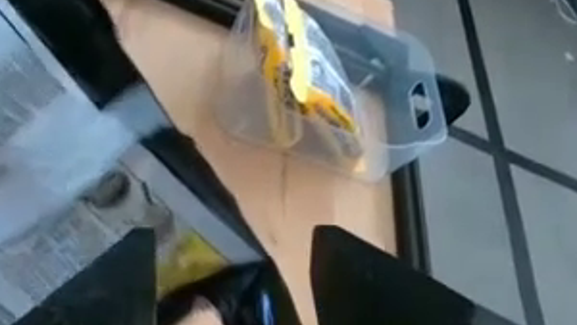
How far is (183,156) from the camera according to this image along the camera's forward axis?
0.112 meters

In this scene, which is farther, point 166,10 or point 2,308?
point 166,10

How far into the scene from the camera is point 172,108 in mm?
542

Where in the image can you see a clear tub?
[343,83]

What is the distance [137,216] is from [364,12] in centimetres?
72.1

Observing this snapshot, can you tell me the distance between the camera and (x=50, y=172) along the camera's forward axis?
0.341 feet

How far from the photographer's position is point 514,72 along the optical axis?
2.801 metres

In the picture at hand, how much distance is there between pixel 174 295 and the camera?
12.0 centimetres

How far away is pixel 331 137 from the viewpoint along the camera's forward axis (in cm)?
56.3

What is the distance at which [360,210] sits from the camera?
591 millimetres

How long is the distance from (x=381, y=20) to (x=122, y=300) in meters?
0.771

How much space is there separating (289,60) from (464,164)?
72.31 inches

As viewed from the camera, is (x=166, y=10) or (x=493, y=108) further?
(x=493, y=108)

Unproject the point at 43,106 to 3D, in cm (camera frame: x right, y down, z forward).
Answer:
(-4.1, -0.9, 9.9)

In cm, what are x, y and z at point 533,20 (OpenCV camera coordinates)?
(113.9, -68.1, 318.8)

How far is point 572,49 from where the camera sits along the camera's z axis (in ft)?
10.522
